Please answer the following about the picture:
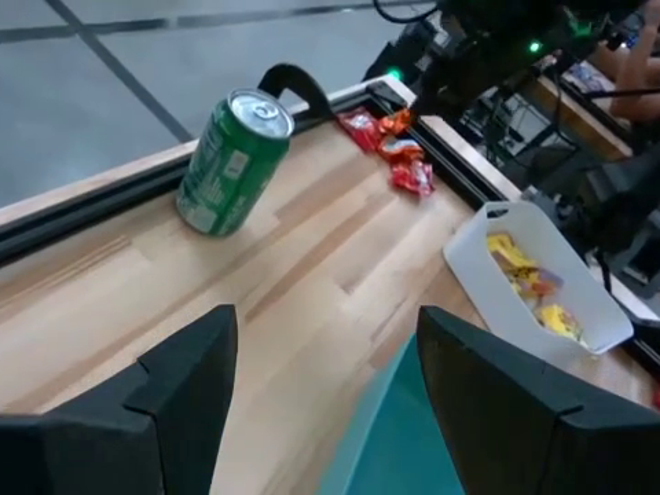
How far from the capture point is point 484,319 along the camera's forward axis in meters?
0.534

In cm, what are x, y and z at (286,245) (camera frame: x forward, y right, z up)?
(44.1, -4.4, 0.2)

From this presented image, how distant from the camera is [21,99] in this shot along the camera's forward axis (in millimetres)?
1439

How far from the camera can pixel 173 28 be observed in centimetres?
222.4

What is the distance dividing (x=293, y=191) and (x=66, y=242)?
245 millimetres

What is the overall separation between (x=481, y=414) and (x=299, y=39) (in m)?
3.158

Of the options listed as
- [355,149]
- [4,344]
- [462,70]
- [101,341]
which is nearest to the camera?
[4,344]

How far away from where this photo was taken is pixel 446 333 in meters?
0.092

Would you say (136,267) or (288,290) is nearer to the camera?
(136,267)

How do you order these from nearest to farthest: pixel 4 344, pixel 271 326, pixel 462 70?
pixel 4 344 → pixel 271 326 → pixel 462 70

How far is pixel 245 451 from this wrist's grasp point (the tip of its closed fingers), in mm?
235

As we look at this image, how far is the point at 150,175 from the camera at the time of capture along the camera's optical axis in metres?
0.379

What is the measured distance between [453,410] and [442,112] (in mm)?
544

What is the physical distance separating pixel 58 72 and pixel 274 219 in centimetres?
164.2

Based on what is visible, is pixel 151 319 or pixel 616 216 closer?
pixel 151 319

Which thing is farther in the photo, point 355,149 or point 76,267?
point 355,149

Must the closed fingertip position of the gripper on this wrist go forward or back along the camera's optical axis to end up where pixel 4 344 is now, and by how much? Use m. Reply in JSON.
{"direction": "forward", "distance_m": 0.149}

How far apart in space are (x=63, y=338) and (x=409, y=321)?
1.055 ft

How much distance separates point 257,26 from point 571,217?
2.566 meters

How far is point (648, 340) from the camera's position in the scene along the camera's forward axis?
661mm

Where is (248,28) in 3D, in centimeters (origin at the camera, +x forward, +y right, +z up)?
(263.8, -49.4, 131.5)

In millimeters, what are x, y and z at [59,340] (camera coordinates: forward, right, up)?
(277, -178, -61)

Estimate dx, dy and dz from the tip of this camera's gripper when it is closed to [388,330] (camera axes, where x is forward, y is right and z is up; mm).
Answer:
(337, 56, -62)

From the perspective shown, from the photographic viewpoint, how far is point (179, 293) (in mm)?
346

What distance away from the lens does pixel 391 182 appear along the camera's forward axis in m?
0.620

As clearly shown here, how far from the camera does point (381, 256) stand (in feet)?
1.677

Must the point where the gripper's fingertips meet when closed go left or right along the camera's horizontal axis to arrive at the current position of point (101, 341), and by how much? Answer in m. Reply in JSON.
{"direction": "left", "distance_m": 0.158}
